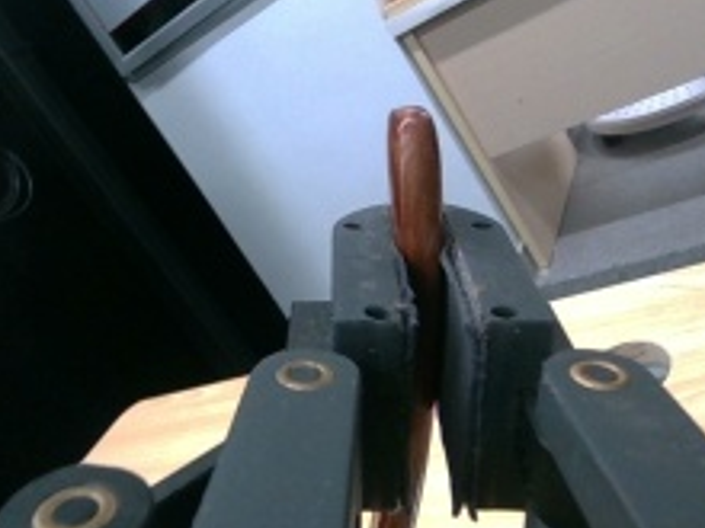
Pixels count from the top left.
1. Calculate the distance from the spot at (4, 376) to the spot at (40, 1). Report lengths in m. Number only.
0.82
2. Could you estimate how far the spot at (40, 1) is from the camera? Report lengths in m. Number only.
1.50
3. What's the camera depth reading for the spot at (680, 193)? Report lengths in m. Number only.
1.59
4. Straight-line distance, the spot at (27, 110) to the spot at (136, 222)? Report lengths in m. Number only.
0.34
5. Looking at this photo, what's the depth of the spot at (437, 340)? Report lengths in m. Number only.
0.10
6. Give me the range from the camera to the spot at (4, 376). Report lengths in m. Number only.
1.50
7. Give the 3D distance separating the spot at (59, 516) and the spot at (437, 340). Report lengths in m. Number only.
0.05
